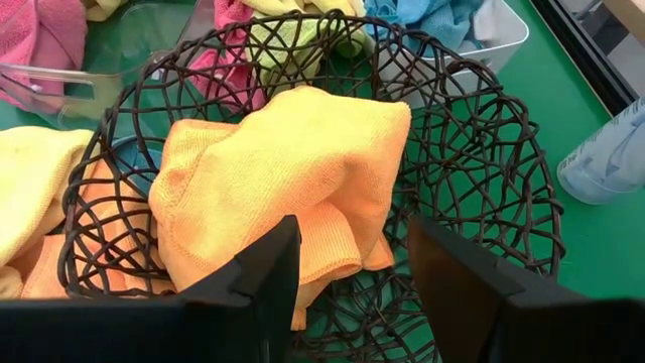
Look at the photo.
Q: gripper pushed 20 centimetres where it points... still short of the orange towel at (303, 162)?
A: no
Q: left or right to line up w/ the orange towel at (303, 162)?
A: left
